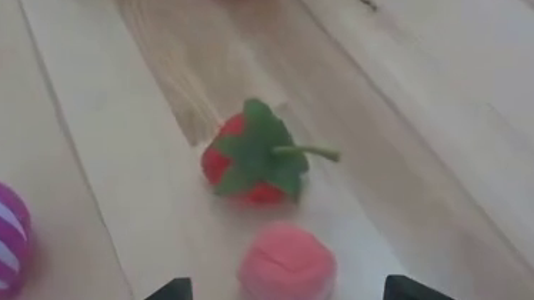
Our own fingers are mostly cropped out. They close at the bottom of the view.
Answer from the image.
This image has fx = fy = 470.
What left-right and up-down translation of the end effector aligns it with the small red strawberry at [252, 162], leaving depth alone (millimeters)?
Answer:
9 left; 19 up
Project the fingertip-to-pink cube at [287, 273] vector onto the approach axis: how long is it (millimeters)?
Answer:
26
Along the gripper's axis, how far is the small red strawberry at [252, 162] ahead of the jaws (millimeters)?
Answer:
52
